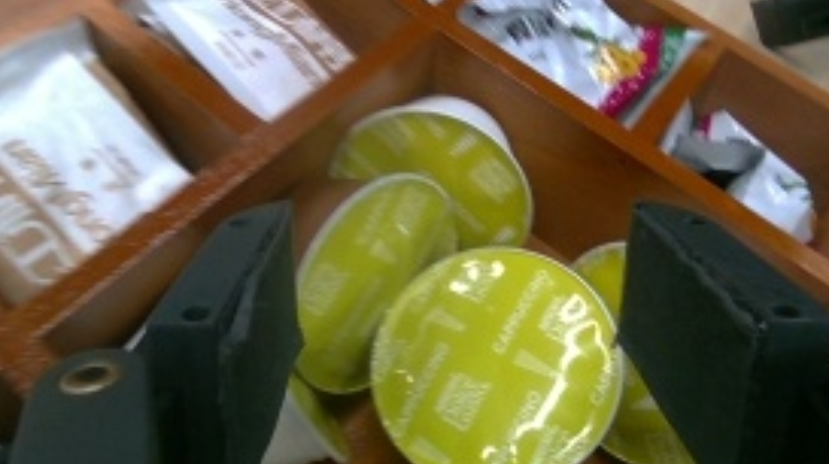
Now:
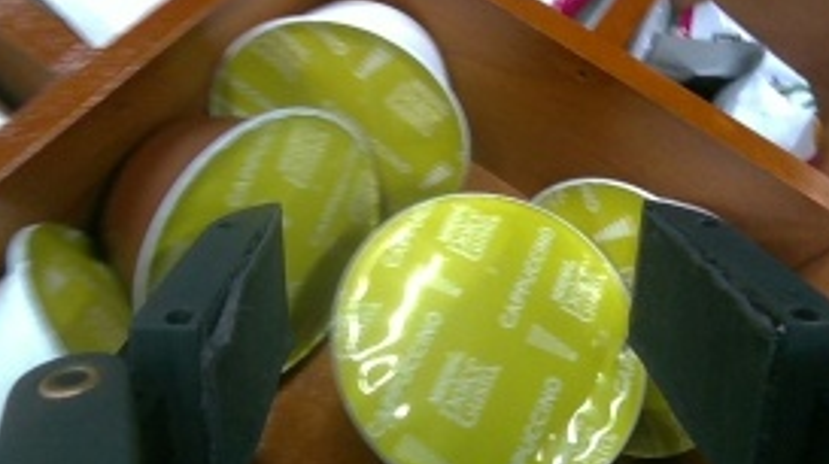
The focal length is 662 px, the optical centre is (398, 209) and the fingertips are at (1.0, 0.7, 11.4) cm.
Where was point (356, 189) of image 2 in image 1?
[442, 240]
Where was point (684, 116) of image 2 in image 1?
[700, 197]
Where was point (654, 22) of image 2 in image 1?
[679, 126]
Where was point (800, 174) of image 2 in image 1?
[793, 248]
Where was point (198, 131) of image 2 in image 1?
[332, 188]
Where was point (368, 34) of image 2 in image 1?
[458, 122]
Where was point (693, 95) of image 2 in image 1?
[708, 183]
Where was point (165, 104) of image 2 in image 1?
[300, 169]
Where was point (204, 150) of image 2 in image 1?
[346, 199]
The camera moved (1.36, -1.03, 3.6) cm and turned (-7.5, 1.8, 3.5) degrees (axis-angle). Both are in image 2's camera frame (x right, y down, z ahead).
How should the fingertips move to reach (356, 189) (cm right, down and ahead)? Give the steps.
Match in image 1: (442, 240)
Lens distortion: small
With the camera's turn undone = (442, 240) rotated by (7.5, -1.8, -3.5) degrees = (420, 151)
Disparity in x = 420 - 356 = 64 px
Pixels from centre = 420 - 398 = 22 px
Depth = (focal length * move right - pixels from centre * move ahead) / disparity = (662 * 1.36 - 22 * 3.6) / 64 = (900.32 - 79.2) / 64 = 821.12 / 64 = 12.8 cm
Right of the camera = (x - centre x) * depth / focal length = (356 - 398) * 12.8 / 662 = -0.8 cm
Down from the camera = (y - centre y) * depth / focal length = (189 - 209) * 12.8 / 662 = -0.4 cm
From the fingertips = (right, down, depth) - fingertips = (-0.8, -0.4, 12.8) - (1.0, 0.7, 11.4) = (-1.8, -1.1, 1.4) cm
Is that point where the fingertips would close? no
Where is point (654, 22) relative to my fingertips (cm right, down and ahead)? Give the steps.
Match in image 1: (679, 126)
Lens distortion: small
With the camera's turn undone = (679, 126) rotated by (7.5, -1.8, -3.5) degrees = (654, 21)
Disparity in y = 21 - 22 = -1 px, too small to triangulate
Depth by eye: about 15.6 cm
Right of the camera = (x - centre x) * depth / focal length = (654 - 398) * 15.6 / 662 = 6.0 cm
Down from the camera = (y - centre y) * depth / focal length = (22 - 209) * 15.6 / 662 = -4.4 cm
From the fingertips = (right, down, depth) - fingertips = (6.0, -4.4, 15.6) - (1.0, 0.7, 11.4) = (5.0, -5.1, 4.2) cm
Is that point where the fingertips would close? no
